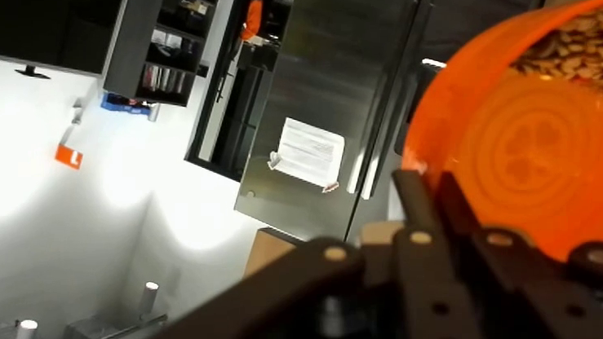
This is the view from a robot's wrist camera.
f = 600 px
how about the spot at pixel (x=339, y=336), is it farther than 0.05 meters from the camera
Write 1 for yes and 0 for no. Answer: 1
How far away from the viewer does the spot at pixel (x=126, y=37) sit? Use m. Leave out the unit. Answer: 3.743
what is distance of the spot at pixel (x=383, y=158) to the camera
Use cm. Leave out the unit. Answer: 239.0
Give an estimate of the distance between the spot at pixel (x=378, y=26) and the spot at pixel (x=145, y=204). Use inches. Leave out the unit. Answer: 121.4
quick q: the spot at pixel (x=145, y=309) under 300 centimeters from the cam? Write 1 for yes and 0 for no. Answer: 0
